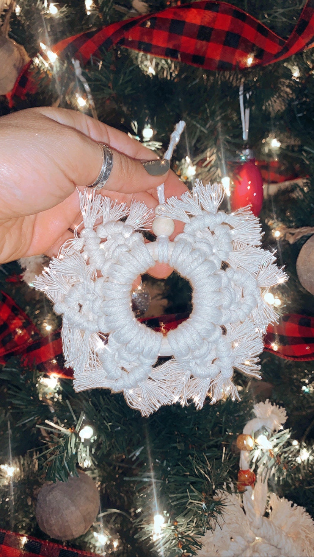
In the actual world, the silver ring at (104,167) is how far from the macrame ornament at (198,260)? approx. 0.067 meters
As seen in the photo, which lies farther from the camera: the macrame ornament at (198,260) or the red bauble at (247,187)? the red bauble
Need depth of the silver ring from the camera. approx. 0.234 meters
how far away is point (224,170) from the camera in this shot approx. 0.271 meters
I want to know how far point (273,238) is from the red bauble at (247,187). approx. 0.042 meters
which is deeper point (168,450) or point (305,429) point (305,429)
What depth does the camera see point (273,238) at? approx. 0.292 meters
